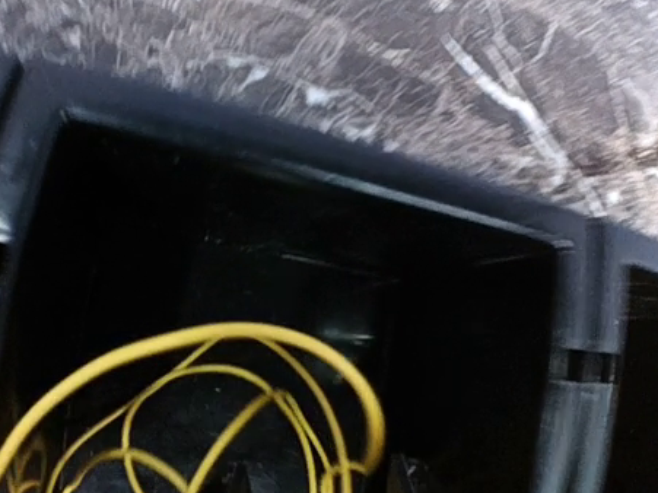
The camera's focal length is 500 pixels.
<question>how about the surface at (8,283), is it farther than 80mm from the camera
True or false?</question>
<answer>False</answer>
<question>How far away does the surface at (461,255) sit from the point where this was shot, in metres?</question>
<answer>~0.120m</answer>
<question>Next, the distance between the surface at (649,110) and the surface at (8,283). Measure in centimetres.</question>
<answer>~31.0cm</answer>
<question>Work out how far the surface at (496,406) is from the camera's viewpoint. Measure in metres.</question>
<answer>~0.109m</answer>
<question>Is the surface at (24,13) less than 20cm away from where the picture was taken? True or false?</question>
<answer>True</answer>
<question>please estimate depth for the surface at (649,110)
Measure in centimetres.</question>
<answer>~24.5cm</answer>
